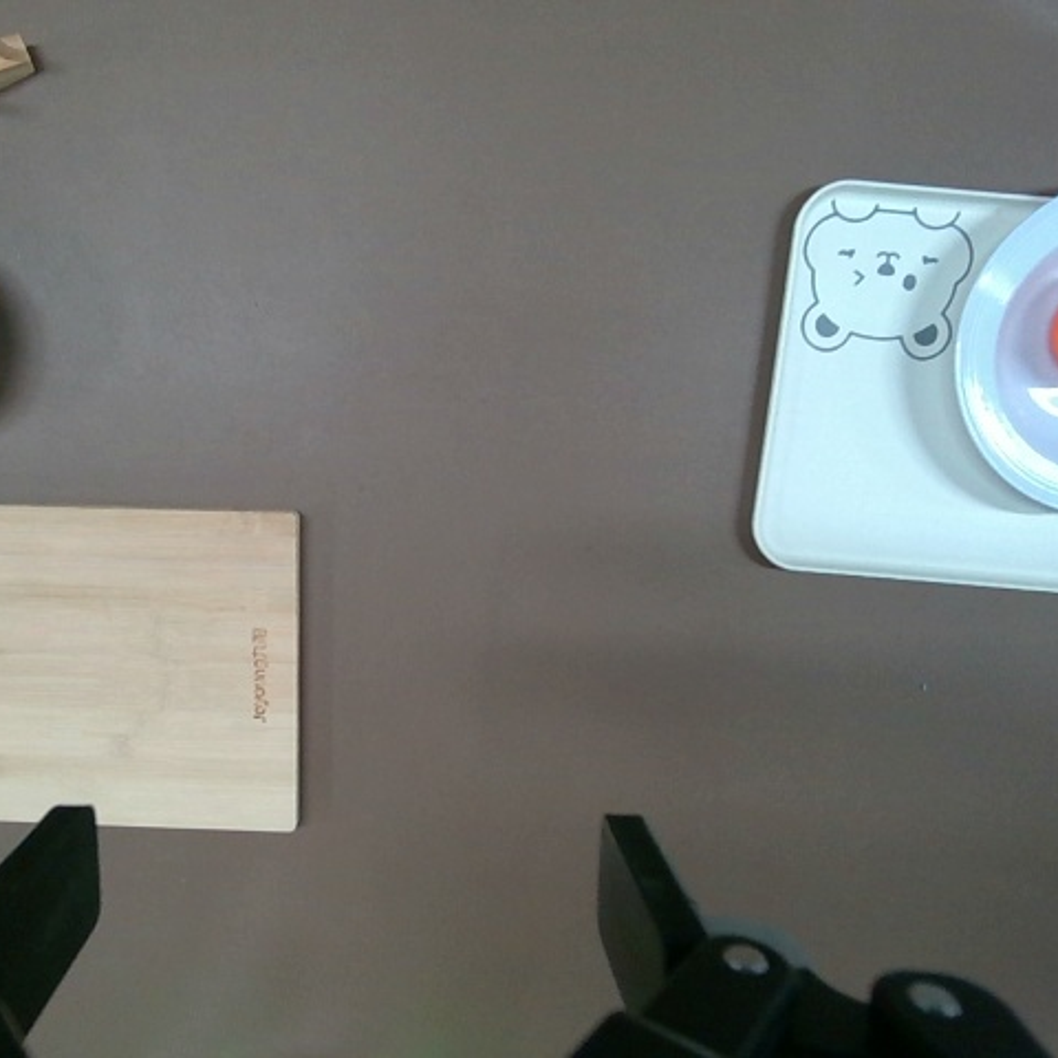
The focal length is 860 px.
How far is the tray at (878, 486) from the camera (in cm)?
59.5
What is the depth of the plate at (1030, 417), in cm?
58.8
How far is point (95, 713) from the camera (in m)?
0.623
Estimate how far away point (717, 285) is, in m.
0.588
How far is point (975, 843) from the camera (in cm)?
64.0
